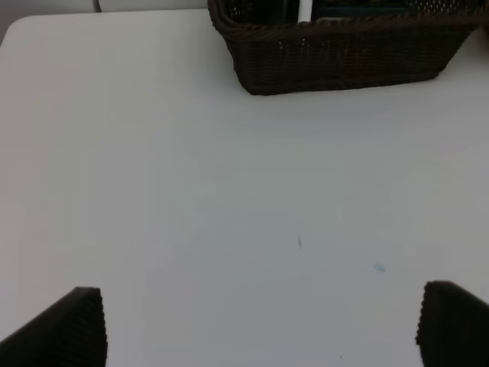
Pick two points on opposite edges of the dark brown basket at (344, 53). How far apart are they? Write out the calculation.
Real span ≈ 24.2 cm
Edge pixels: (228, 47), (458, 47)
Apparent span = 458 - 228 = 230 px
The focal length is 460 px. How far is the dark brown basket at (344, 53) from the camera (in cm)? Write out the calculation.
Distance from the camera = focal length × real span / apparent span = 460 × 24.2 / 230 = 48.4 cm
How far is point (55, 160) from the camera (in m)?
0.477
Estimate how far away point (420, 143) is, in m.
0.485
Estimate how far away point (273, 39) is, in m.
0.451
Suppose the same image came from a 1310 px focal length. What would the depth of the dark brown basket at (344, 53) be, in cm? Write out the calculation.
Distance from the camera = focal length × real span / apparent span = 1310 × 24.2 / 230 = 137.8 cm
